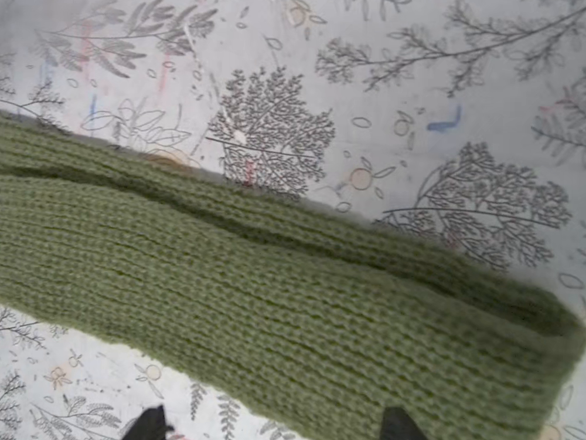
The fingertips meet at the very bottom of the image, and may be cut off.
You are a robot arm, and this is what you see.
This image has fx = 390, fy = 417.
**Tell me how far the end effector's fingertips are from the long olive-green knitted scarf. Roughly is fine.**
about 8 centimeters

